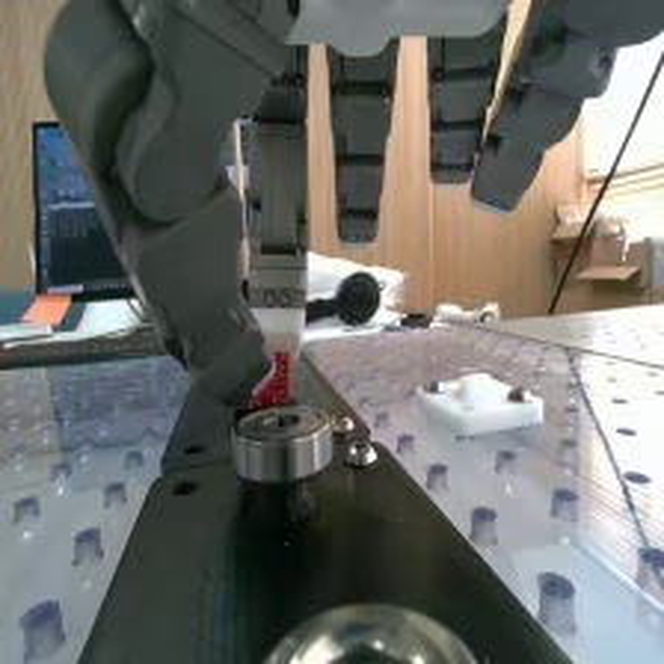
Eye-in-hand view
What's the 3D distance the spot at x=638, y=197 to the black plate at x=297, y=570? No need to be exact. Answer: ~3531 millimetres
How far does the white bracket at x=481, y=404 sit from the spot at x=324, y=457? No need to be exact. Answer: ~90 millimetres
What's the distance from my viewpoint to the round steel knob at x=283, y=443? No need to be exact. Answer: ~87 millimetres
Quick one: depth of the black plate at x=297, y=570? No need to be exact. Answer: ~76 millimetres
